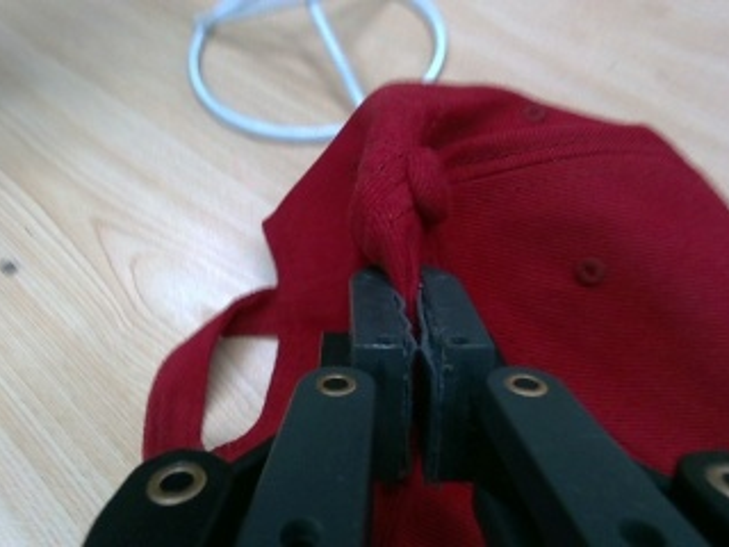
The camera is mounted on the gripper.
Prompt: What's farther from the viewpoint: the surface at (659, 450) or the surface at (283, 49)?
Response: The surface at (283, 49).

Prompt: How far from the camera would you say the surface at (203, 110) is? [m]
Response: Approximately 0.243 m.

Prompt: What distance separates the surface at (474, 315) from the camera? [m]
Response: Approximately 0.088 m.

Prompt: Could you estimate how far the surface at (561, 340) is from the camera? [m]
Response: Approximately 0.160 m.

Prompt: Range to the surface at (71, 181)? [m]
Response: Approximately 0.224 m.

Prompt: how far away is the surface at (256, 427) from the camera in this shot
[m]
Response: Approximately 0.164 m.

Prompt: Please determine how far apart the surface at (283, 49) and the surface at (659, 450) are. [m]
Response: Approximately 0.246 m.

